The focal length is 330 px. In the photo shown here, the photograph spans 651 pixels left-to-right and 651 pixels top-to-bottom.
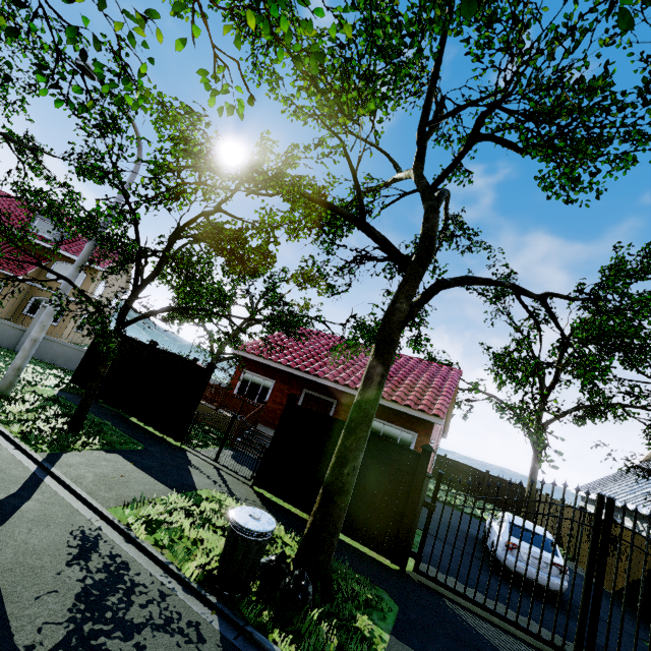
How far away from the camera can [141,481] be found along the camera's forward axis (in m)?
6.67

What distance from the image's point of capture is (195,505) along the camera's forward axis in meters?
6.53

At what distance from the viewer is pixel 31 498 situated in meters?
4.85

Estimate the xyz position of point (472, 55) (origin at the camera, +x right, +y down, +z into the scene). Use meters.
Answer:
(3.59, -6.59, 7.94)

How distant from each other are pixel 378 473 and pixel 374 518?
95 cm

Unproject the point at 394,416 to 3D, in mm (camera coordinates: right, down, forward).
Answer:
(2848, 3776, 13500)

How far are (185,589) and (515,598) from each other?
7808mm

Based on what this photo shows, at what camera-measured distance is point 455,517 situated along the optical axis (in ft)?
49.4

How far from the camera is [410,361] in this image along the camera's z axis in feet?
59.0

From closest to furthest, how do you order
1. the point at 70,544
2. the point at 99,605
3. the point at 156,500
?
the point at 99,605, the point at 70,544, the point at 156,500

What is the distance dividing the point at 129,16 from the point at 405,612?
9.02 meters

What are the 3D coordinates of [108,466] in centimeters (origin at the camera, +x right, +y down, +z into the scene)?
(-455, 295, 682)

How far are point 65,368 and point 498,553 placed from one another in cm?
1923

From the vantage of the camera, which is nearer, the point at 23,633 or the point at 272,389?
the point at 23,633

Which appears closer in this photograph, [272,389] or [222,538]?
[222,538]

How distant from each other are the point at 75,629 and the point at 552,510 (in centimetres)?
2511

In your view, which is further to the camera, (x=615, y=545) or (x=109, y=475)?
(x=615, y=545)

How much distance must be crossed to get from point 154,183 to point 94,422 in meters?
6.75

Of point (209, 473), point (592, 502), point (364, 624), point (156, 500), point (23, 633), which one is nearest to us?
point (23, 633)

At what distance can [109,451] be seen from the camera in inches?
299

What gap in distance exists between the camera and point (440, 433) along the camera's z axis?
19.8m

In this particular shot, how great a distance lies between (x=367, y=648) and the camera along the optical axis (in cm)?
432

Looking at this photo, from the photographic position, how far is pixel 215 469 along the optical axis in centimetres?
909
